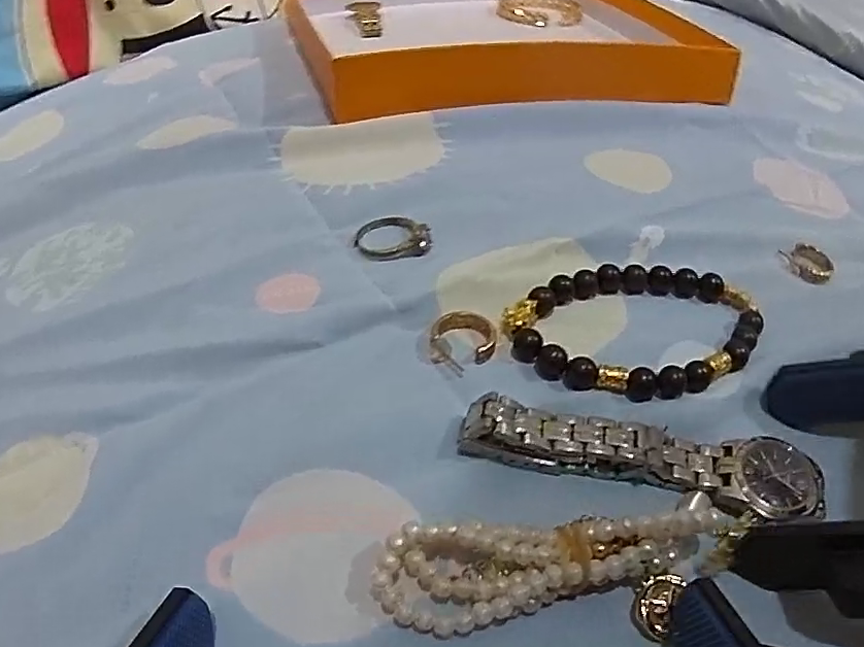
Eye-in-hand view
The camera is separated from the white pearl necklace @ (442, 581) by 121 mm.
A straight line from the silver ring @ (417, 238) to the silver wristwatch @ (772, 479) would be 126 mm long.
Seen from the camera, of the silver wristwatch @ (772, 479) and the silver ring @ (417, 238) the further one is the silver ring.
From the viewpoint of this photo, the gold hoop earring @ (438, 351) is 164 mm away.
